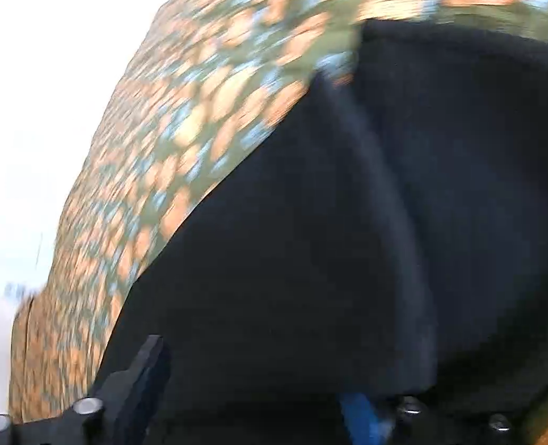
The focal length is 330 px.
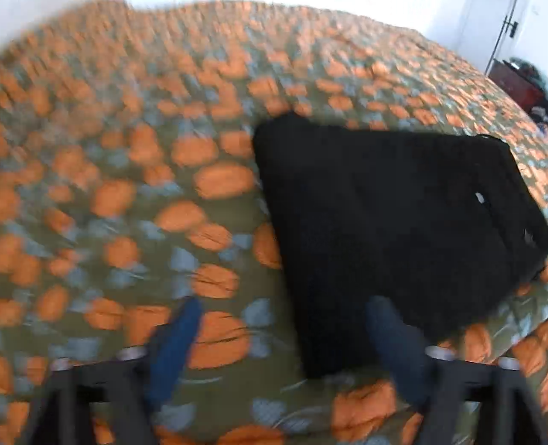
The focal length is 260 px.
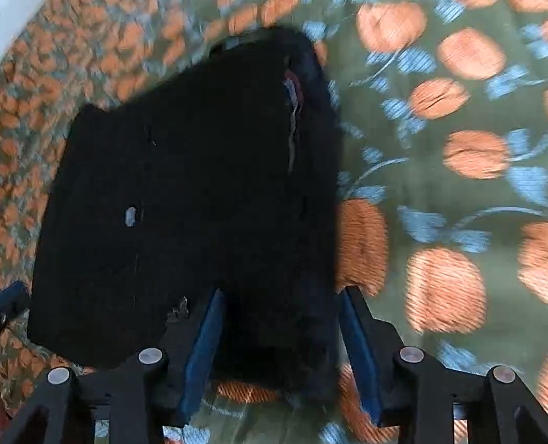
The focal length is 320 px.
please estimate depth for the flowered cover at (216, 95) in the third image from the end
259 millimetres.
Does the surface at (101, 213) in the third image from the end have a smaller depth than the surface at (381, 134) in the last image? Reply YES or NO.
NO.
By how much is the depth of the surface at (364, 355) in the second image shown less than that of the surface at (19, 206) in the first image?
1656 millimetres.
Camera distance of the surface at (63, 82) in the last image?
611 millimetres.
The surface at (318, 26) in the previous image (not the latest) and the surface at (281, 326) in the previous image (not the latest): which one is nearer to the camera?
The surface at (281, 326) in the previous image (not the latest).
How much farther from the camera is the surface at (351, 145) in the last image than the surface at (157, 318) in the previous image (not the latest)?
56 millimetres.
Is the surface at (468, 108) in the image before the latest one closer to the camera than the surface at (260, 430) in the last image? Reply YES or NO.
NO.
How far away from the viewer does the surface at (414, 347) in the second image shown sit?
68 millimetres.
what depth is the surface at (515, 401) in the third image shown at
52 millimetres.
